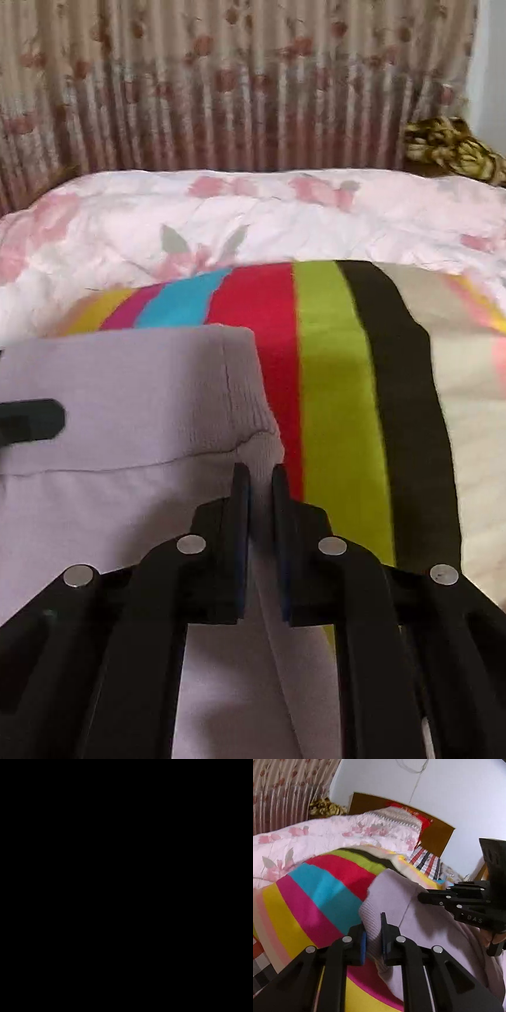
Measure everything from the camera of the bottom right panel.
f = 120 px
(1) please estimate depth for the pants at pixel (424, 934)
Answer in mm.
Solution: 142 millimetres
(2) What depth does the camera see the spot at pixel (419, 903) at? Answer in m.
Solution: 0.164 metres
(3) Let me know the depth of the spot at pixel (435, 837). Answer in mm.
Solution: 1297 millimetres
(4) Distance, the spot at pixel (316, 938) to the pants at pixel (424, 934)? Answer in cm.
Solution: 14.7 centimetres
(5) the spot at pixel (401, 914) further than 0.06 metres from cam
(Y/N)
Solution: Y
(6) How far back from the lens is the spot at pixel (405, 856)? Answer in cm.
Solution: 84.2 centimetres
